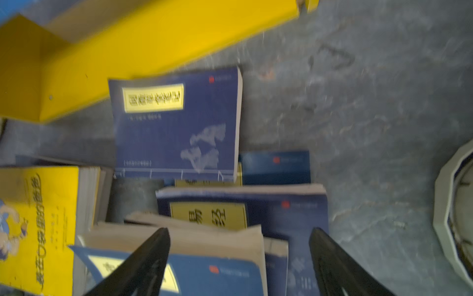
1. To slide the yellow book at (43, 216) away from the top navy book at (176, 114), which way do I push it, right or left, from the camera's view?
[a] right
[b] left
b
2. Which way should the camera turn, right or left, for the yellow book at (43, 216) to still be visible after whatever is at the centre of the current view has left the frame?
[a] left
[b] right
a
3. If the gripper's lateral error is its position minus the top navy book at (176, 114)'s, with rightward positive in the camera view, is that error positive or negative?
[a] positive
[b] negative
a
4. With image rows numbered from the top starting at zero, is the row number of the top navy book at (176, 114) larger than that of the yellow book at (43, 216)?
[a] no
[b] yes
a
